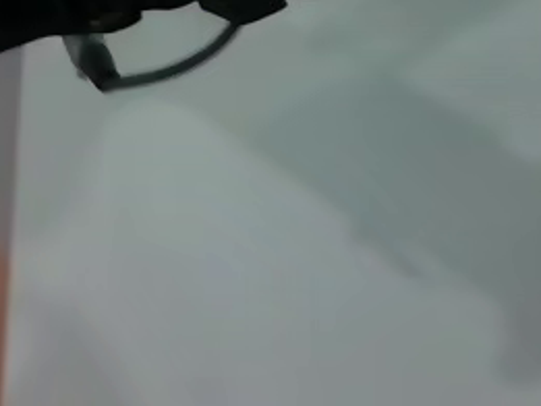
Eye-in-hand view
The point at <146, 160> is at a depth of 0.56 meters.
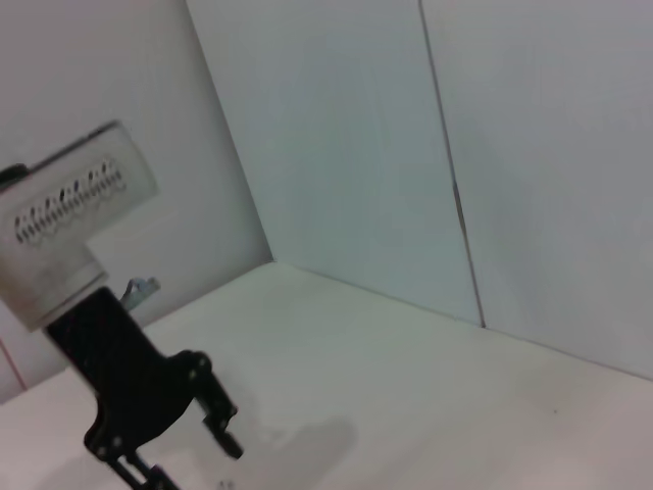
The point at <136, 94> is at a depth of 0.81 meters.
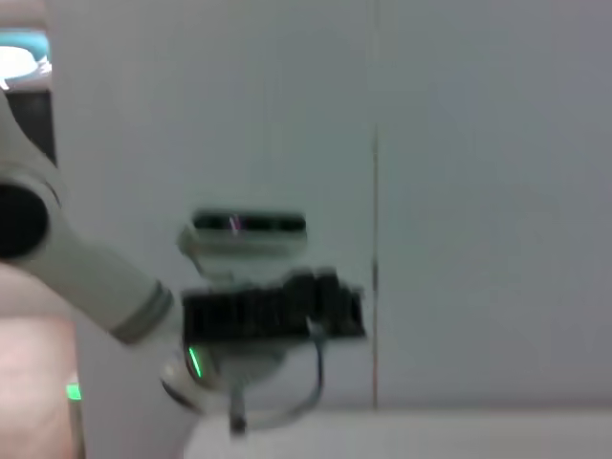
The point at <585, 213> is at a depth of 0.73 meters.
